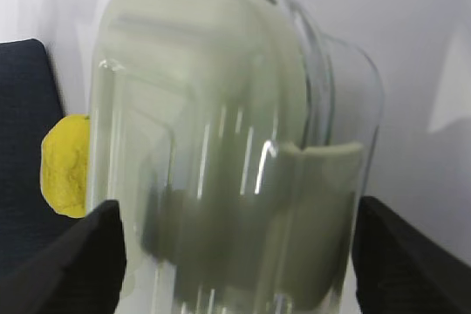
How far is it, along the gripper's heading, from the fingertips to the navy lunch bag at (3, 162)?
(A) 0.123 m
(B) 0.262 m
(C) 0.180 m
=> C
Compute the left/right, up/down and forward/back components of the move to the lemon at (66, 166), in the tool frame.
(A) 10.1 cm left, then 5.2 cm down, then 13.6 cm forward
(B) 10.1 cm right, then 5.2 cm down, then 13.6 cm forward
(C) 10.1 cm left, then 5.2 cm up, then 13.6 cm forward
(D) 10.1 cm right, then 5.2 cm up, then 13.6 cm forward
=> A
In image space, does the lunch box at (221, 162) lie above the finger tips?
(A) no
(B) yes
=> B
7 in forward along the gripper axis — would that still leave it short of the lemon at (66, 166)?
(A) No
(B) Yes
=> A
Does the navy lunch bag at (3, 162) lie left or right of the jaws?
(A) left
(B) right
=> A
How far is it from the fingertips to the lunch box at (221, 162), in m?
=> 0.030 m
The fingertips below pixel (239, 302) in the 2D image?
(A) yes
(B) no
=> B
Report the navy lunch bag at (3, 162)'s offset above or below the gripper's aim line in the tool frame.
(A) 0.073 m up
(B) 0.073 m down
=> B
